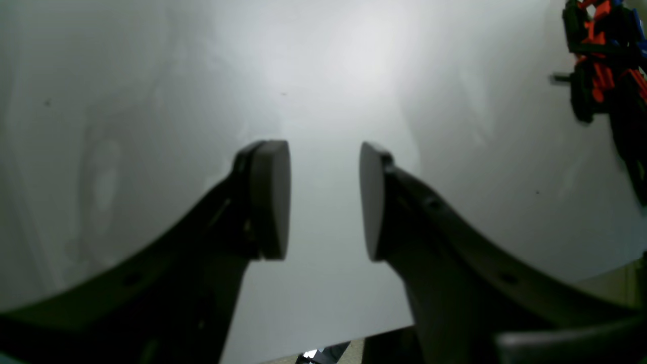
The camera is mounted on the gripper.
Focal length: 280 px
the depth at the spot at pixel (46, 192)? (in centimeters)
24.4 cm

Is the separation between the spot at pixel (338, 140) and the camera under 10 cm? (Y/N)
N

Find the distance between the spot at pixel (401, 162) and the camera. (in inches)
13.7 in

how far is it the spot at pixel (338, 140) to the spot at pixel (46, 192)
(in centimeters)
28.6 cm

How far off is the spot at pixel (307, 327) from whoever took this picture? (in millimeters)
279 mm

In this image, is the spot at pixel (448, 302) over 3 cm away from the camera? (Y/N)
Y

